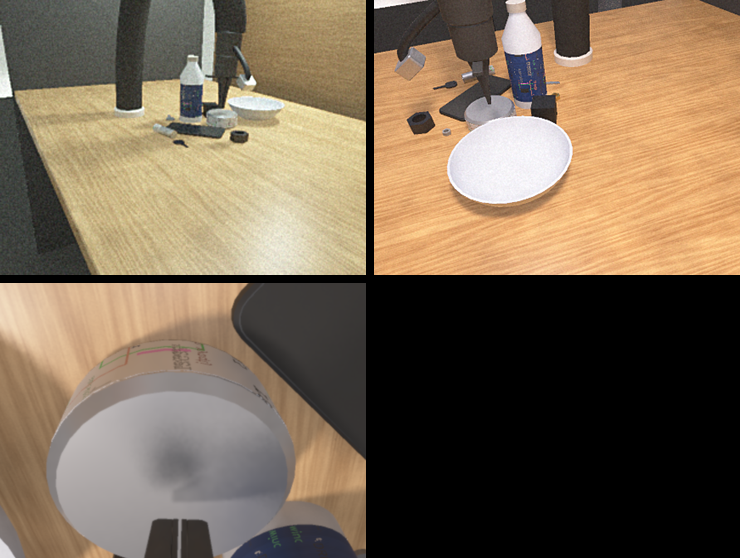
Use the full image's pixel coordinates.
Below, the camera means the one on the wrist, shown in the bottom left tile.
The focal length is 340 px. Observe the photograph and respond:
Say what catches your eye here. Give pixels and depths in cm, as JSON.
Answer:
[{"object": "phone", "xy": [363, 345], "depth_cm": 12.0}, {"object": "can", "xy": [169, 448], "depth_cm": 10.5}]

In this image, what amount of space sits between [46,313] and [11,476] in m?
0.077

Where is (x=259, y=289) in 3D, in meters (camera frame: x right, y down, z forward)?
(0.024, -0.041, 0.108)

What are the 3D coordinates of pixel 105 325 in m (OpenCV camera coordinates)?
(-0.027, -0.033, 0.119)

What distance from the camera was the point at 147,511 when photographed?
4.69 inches

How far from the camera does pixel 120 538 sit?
0.412ft

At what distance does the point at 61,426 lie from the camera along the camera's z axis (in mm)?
103

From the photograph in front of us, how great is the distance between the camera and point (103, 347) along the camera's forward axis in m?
0.123

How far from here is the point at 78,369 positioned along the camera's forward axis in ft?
0.417

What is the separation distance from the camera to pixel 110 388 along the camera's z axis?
9.7cm

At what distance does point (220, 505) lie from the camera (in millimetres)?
119

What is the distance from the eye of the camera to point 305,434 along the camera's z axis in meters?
0.149
